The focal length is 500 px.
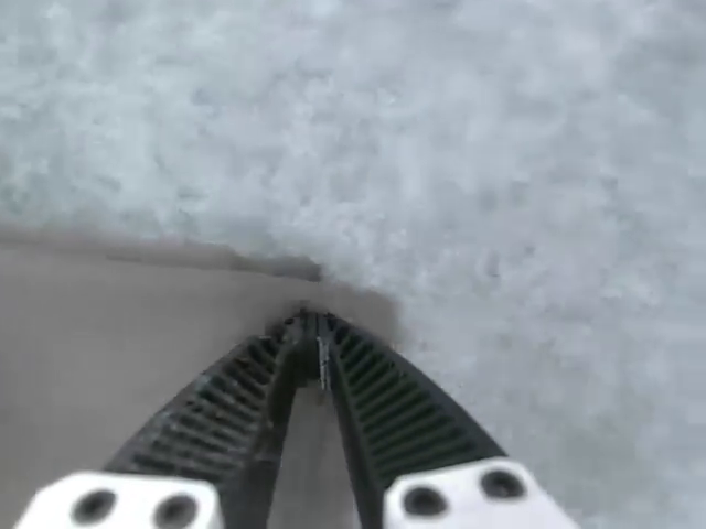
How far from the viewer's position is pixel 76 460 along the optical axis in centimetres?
13.8

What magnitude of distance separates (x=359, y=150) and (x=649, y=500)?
0.465 ft

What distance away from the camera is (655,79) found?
0.423 feet

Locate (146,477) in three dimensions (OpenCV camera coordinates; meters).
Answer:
(-0.031, 0.034, 0.077)

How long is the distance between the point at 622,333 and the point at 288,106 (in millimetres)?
112

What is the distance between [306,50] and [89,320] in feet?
0.287

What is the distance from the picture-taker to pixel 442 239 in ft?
0.438

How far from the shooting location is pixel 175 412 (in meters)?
0.093

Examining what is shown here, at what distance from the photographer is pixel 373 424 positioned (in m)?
0.093

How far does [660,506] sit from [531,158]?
0.120 m

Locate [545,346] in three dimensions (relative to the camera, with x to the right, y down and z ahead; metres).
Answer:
(0.056, 0.025, 0.143)

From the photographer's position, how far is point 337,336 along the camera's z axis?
0.397 ft

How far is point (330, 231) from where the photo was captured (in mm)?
131

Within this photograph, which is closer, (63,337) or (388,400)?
(388,400)

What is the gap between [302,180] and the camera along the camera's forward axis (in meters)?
0.127

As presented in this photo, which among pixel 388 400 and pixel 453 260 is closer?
pixel 388 400

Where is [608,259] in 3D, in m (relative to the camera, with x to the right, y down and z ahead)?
(0.072, 0.000, 0.139)

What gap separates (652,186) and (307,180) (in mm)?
92

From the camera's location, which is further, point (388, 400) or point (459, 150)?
point (459, 150)

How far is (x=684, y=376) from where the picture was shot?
5.84 inches

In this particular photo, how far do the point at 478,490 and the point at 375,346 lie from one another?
43mm
